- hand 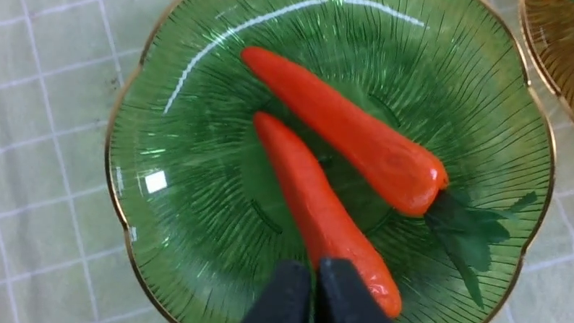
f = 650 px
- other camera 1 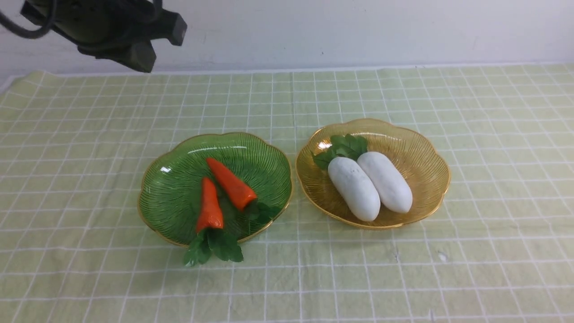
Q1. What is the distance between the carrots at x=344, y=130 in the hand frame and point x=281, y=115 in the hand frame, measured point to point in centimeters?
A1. 4.8

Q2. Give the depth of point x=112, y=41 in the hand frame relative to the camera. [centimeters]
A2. 41.6

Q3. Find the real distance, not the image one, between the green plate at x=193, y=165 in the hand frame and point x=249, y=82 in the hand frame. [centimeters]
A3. 6.2

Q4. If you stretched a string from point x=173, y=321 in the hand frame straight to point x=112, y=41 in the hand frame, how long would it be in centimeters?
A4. 18.0

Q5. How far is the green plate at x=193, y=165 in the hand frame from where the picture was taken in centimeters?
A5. 39.9

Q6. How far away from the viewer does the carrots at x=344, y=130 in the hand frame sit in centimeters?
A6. 37.1

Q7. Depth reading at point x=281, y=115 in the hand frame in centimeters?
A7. 40.0

